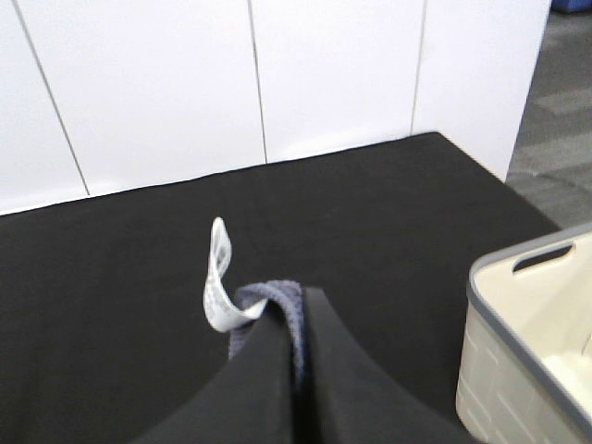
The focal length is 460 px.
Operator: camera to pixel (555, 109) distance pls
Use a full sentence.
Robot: The range from the camera to pixel (555, 109) is 288.2 cm.
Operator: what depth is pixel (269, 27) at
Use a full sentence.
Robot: Pixel (269, 27) sits 93.7 cm from the camera.
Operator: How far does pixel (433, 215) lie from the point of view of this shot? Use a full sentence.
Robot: The estimated depth of pixel (433, 215) from the camera is 89.7 cm.
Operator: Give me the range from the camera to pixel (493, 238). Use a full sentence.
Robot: Seen from the camera, pixel (493, 238) lies at a depth of 83.4 cm.
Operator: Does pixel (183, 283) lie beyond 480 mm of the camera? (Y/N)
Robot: Y.
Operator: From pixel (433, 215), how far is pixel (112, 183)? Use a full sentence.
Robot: The Euclidean distance from pixel (433, 215) to pixel (112, 183) measures 69.1 cm.
